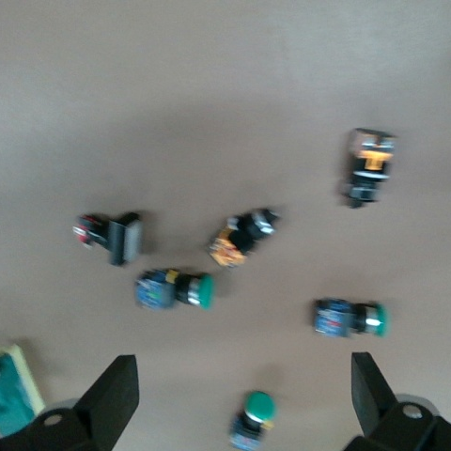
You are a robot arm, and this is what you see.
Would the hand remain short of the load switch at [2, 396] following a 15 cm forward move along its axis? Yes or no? yes
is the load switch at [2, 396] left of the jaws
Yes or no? yes
